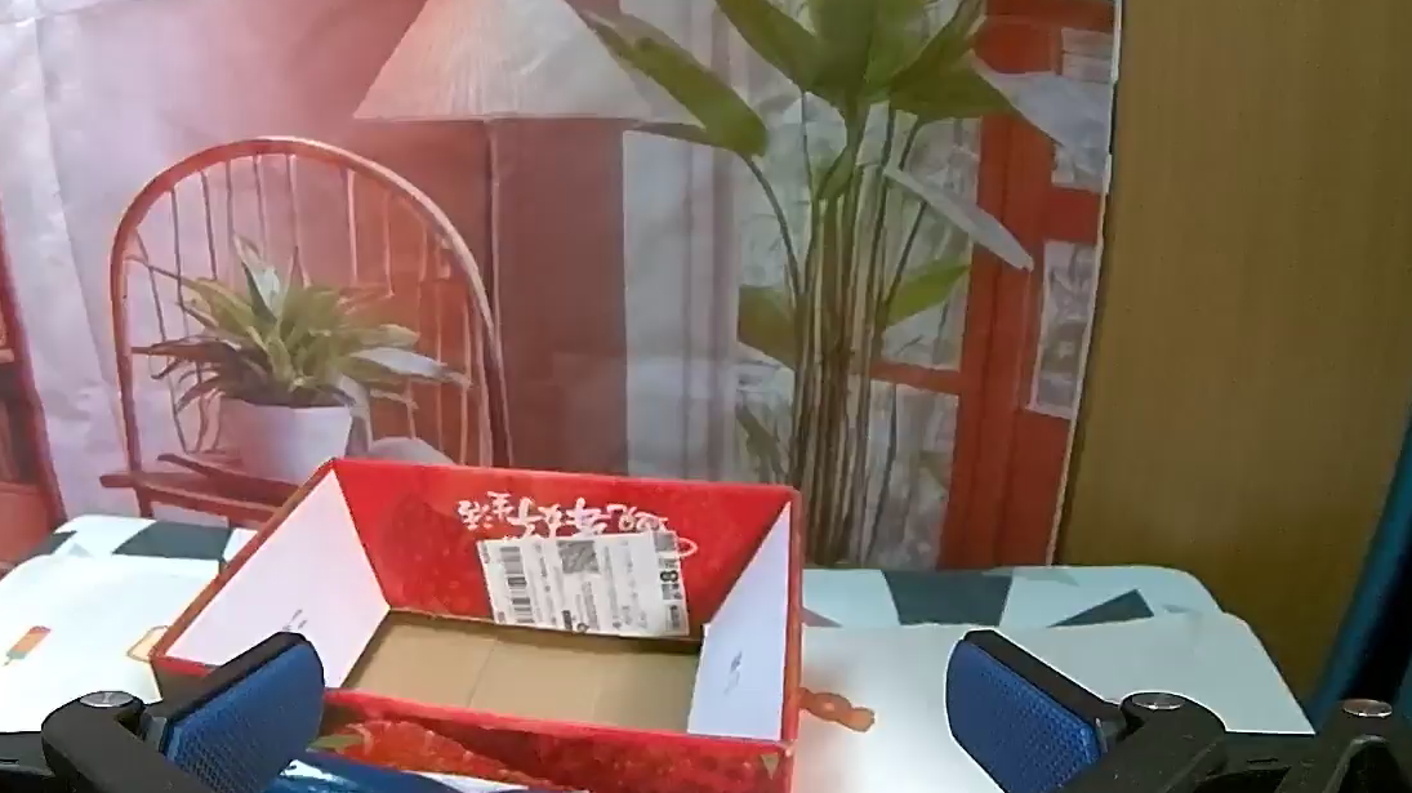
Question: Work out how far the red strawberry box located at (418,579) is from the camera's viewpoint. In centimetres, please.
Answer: 63.4

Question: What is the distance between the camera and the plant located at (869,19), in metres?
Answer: 0.674

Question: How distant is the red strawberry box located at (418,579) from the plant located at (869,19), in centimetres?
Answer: 52.5

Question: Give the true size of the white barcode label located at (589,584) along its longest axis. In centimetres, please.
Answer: 13.0

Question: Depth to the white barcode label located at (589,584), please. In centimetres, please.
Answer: 61.1

